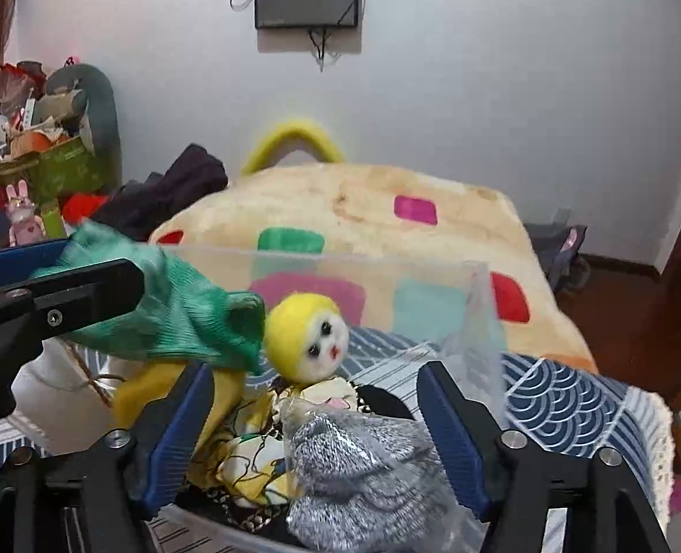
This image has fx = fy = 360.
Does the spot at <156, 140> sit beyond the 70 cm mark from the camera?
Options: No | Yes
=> Yes
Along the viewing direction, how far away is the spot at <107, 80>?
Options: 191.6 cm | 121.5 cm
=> 121.5 cm
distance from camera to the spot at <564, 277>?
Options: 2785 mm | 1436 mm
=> 1436 mm
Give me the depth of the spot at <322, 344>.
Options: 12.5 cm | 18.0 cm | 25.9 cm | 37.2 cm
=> 18.0 cm
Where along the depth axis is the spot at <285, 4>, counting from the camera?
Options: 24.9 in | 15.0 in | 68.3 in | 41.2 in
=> 41.2 in
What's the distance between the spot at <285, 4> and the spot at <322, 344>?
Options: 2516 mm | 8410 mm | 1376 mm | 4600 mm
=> 1376 mm
